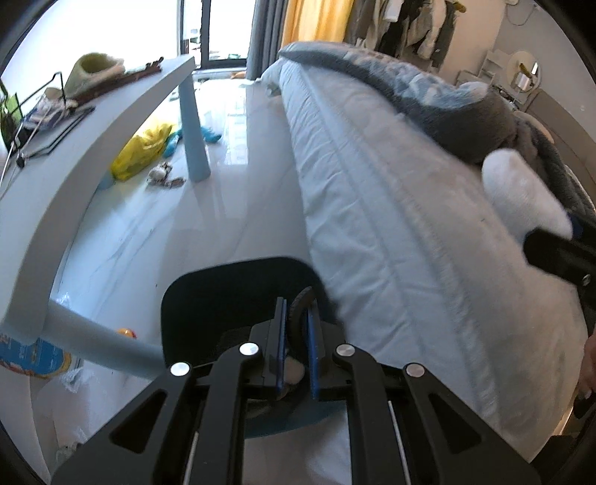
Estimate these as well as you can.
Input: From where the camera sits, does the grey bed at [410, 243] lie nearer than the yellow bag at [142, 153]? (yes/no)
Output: Yes
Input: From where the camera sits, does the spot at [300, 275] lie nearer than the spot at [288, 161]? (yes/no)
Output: Yes
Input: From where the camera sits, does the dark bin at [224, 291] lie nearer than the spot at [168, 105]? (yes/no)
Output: Yes
